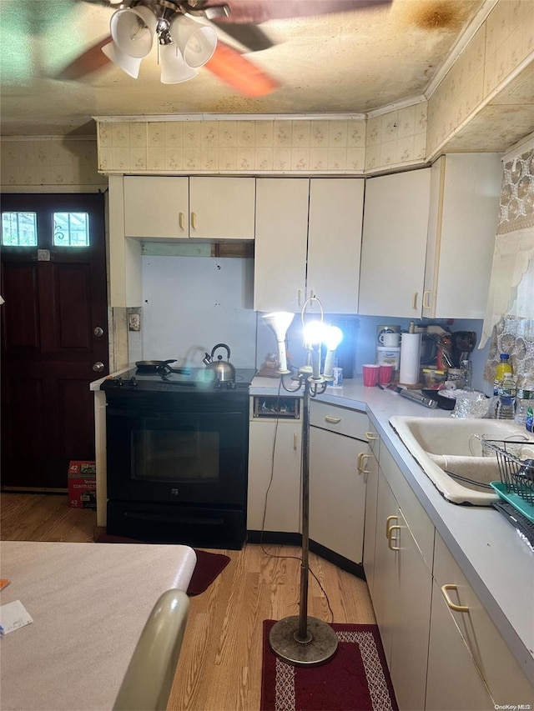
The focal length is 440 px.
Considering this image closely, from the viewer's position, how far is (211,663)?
5.67 feet

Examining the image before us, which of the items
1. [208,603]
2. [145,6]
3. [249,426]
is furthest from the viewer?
[249,426]

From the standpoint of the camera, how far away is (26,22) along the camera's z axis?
1612mm

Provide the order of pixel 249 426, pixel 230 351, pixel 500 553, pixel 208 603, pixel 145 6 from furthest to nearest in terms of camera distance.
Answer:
pixel 230 351 > pixel 249 426 > pixel 208 603 > pixel 145 6 > pixel 500 553

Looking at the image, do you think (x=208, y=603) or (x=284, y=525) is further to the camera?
(x=284, y=525)

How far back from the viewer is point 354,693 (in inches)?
63.1

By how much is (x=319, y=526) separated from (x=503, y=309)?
1.42 metres

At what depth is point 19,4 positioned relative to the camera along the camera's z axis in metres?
1.50

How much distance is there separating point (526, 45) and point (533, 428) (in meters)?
1.20

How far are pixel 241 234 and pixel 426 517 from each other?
6.09 ft

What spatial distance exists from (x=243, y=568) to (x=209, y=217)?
1.94m

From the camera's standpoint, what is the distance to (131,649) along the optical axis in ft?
2.34

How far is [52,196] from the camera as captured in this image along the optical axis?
2924mm

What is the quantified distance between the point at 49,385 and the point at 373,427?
7.41 feet

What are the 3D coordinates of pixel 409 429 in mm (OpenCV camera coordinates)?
(543, 283, 1680)

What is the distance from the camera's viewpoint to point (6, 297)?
2.99 metres

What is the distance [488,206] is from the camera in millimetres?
2012

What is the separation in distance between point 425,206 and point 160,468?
1.98 meters

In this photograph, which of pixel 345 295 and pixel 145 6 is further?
pixel 345 295

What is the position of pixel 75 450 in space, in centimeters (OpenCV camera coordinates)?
(-135, 67, 310)

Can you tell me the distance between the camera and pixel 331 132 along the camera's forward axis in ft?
7.87

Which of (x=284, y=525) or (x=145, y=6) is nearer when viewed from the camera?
(x=145, y=6)

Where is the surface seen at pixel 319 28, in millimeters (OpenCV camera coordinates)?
(187, -1172, 1576)
